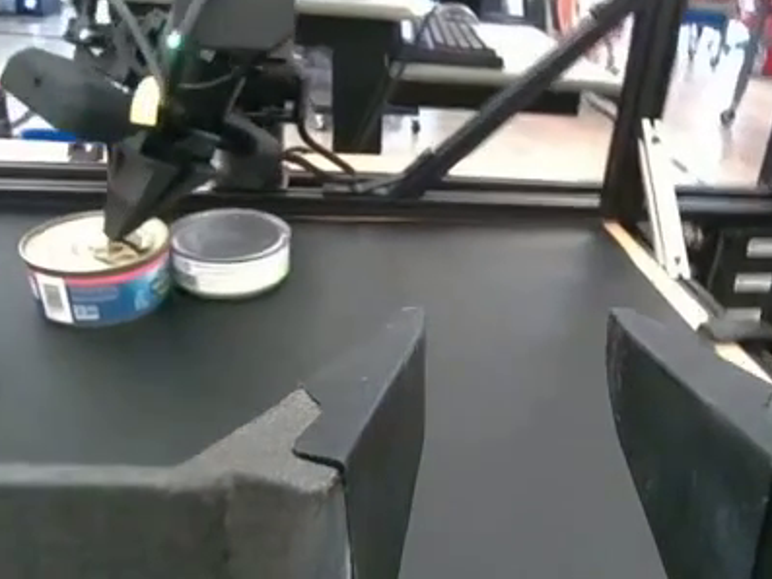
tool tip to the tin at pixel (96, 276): 14.1 in
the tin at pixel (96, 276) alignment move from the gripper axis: left: 9.1 in; down: 3.9 in
